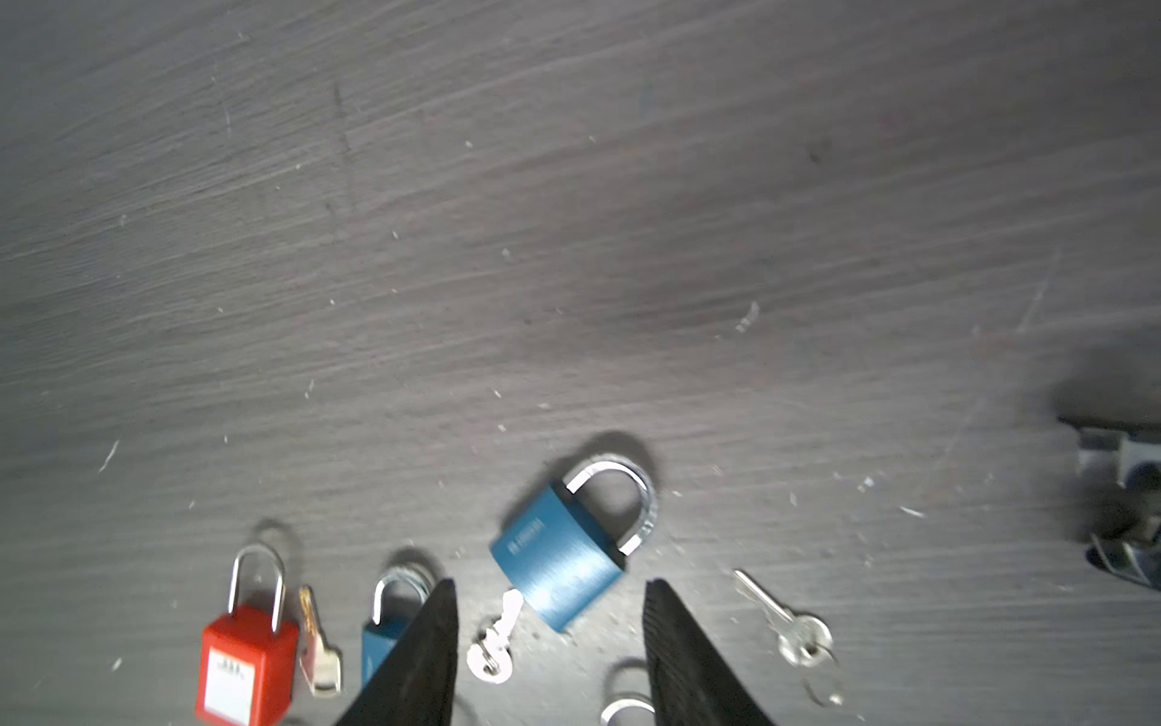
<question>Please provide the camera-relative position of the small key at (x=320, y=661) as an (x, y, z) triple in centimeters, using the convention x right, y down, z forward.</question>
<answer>-12.1, 14.2, 20.8</answer>
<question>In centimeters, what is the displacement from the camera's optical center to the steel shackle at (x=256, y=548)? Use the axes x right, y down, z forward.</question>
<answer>-14.8, 8.4, 20.0</answer>
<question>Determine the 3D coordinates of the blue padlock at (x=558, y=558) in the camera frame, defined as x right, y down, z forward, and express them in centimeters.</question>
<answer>0.0, 7.1, 16.1</answer>
